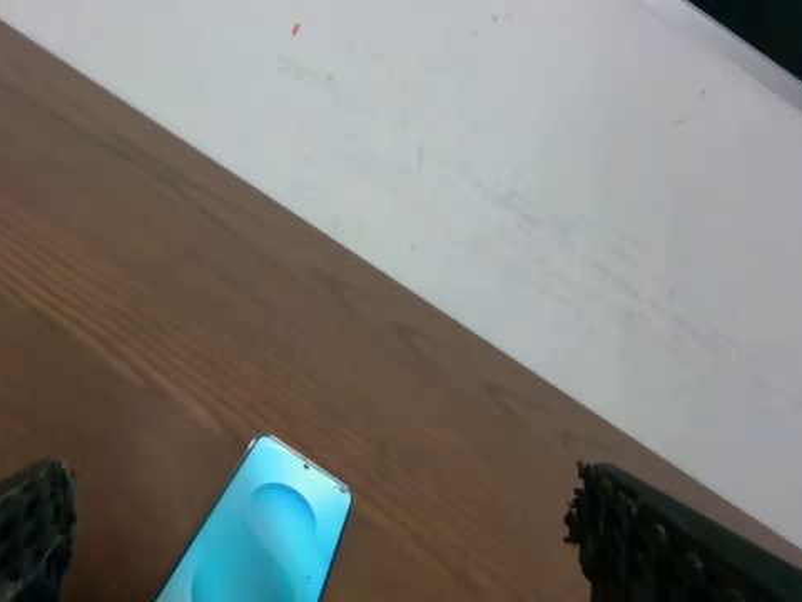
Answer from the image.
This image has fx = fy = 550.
> If I wanted my jaws lined up with the phone at (259,554), how far would I slide sideways? Use a full sentence.
The lateral offset of the phone at (259,554) from the gripper fingertips is 1.2 inches to the left.
> How far ahead of the fingertips, in the direction they point, is the phone at (259,554)? Use a full sentence.
Along where the gripper points, the separation between its tips and the phone at (259,554) is 4.5 inches.
> I'd like to know the vertical offset, gripper frame, from my fingers' line to the phone at (259,554). Use a full sentence.
To bring the jaws onto the phone at (259,554) vertically in the wrist view, the gripper should travel 6.2 inches down.
